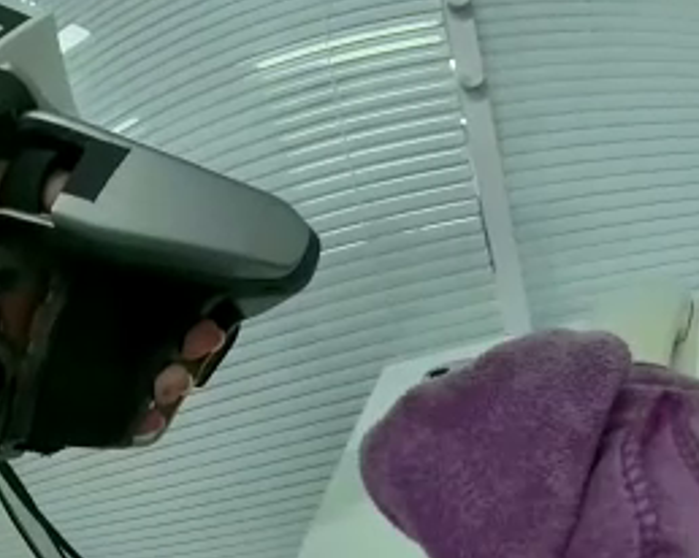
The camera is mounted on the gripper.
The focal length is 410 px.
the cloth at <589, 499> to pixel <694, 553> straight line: 3 cm.
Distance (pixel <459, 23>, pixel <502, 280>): 33 cm.
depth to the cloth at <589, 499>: 7 cm.
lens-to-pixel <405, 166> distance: 54 cm.
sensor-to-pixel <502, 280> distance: 51 cm.
